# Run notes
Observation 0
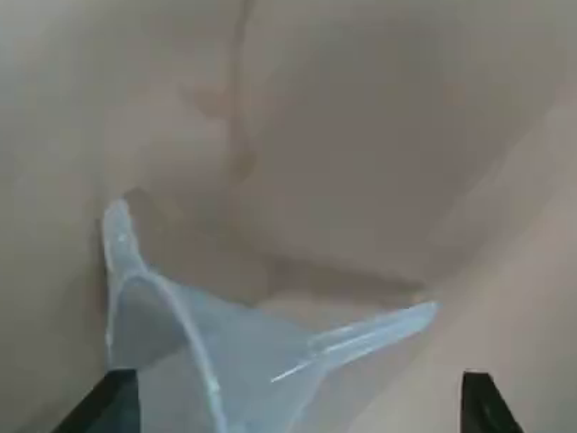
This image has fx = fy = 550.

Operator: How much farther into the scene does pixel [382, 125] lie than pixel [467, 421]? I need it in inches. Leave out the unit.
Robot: 3.4
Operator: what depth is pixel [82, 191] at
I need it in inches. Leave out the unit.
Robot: 7.4
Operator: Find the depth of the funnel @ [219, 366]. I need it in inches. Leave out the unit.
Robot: 8.7
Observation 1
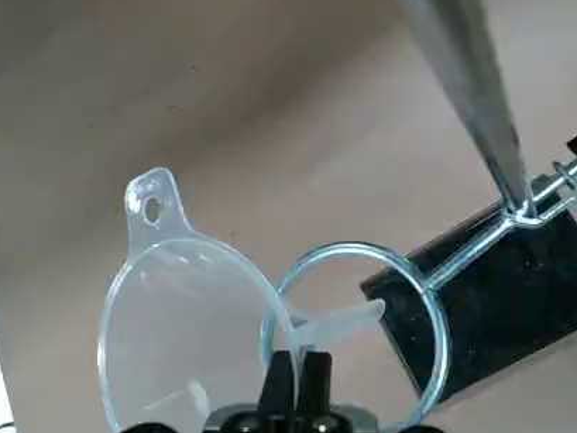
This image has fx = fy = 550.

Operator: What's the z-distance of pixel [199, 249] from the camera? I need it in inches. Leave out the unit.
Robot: 8.7
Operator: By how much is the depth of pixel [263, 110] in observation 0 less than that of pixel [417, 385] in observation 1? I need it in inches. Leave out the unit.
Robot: 12.3
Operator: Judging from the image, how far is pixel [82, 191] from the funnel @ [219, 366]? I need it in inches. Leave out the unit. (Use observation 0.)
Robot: 3.4
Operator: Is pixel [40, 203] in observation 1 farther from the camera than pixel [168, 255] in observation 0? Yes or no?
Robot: yes
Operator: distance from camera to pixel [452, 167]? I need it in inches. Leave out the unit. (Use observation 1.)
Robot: 21.0
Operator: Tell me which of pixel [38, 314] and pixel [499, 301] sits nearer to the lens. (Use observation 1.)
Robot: pixel [499, 301]
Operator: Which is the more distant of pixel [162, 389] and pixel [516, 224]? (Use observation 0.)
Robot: pixel [516, 224]
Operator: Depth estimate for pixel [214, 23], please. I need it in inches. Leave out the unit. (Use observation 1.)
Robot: 27.3
